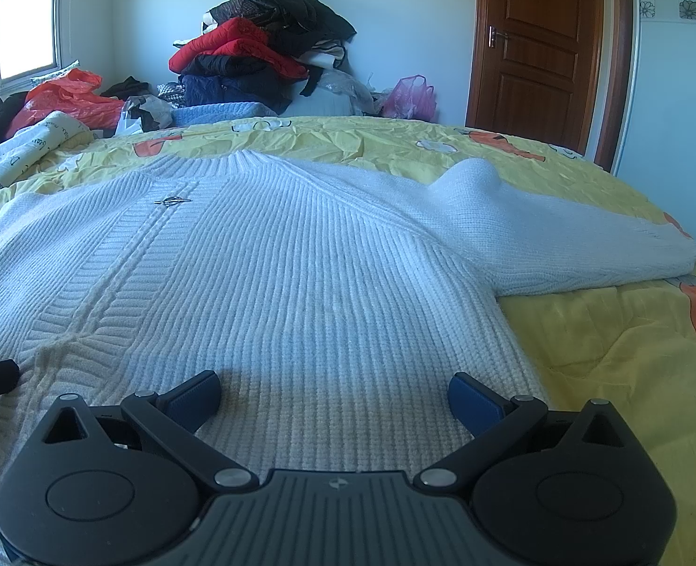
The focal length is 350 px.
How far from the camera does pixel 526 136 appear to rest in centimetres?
195.4

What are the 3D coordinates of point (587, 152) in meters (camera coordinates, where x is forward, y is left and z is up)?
(1.869, -1.666, 0.906)

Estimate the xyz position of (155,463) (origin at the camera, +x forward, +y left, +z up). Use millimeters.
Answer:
(52, 36, -34)

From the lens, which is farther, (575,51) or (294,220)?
(575,51)

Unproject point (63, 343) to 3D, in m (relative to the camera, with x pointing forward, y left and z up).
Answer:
(0.133, 0.146, -0.031)

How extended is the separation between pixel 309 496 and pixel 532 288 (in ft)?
0.63

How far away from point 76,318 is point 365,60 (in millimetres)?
2222

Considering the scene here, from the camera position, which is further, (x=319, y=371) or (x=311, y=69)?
(x=311, y=69)

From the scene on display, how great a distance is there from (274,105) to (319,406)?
1.66 metres

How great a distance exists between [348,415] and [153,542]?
0.331 feet

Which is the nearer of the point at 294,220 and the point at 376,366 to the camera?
the point at 376,366

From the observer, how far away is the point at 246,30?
1264mm

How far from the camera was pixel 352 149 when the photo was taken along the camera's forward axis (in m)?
0.42

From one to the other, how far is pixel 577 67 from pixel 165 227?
2.55 metres

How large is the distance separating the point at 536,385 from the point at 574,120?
2534 millimetres

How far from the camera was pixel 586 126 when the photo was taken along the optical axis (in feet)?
5.93

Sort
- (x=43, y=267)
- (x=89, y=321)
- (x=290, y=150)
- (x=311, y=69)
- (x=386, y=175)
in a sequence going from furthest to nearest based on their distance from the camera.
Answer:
(x=311, y=69), (x=290, y=150), (x=386, y=175), (x=43, y=267), (x=89, y=321)

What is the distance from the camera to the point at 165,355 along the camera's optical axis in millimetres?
148

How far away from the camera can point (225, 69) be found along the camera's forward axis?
1275 millimetres

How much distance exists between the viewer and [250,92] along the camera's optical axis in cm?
137.0

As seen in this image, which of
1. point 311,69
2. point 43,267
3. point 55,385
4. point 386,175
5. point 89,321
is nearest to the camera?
point 55,385

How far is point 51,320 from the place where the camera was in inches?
6.24

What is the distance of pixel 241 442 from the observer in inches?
4.61
